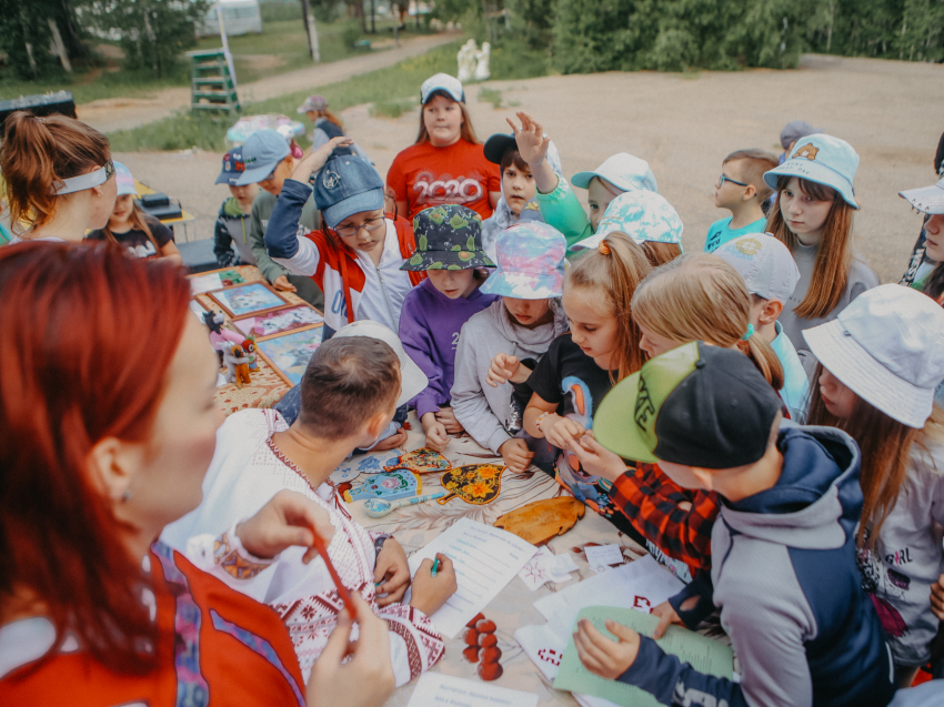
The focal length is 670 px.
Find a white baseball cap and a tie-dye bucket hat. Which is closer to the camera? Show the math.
White baseball cap: pixel (392, 341), depth ≈ 128.2 cm
Tie-dye bucket hat: pixel (638, 220), depth ≈ 155.3 cm
Compare the depths: 128.2 < 155.3
Closer: white baseball cap
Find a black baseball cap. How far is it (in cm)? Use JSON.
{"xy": [691, 410], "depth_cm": 80.9}
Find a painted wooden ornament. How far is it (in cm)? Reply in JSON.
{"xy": [387, 486], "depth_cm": 136.5}
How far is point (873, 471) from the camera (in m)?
1.042
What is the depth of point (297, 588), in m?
0.955
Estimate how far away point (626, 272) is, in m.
1.295
